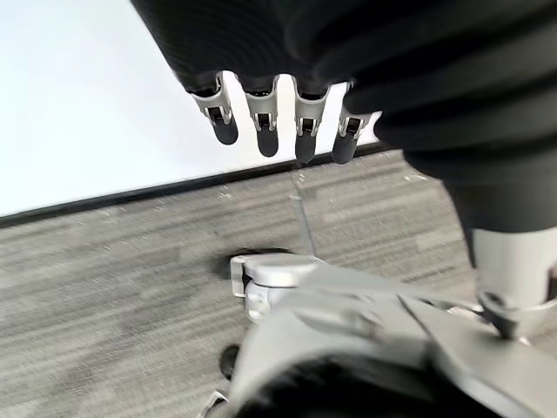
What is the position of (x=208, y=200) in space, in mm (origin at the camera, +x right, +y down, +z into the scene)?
(-181, -51, 643)

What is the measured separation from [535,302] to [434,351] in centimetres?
5.4

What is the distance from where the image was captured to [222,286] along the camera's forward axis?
0.613 m

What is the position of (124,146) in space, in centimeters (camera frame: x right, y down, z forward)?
(-30.6, -14.4, 51.8)

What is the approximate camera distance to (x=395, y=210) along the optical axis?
69.2 cm

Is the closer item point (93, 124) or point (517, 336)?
point (517, 336)

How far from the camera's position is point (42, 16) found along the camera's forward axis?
13.10 inches

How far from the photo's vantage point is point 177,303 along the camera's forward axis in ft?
1.963

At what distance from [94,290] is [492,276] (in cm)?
70.1

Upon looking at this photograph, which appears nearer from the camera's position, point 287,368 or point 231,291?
point 287,368

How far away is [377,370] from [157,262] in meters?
0.569

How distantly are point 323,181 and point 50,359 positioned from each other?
712mm

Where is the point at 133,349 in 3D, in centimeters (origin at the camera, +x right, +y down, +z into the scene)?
(-32.0, 27.1, 57.4)

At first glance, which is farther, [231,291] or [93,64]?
[231,291]

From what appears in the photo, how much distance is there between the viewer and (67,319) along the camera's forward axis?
0.571 meters

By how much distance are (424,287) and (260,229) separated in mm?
427

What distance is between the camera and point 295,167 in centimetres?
67.9

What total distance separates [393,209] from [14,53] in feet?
2.466

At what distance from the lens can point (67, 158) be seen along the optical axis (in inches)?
20.24

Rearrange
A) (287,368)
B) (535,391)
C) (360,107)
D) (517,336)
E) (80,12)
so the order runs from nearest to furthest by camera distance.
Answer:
1. (360,107)
2. (535,391)
3. (517,336)
4. (287,368)
5. (80,12)

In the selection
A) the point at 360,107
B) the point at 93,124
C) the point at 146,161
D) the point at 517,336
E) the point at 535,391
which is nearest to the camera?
the point at 360,107

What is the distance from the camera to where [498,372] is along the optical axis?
11.5cm

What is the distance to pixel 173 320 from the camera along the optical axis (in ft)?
1.940
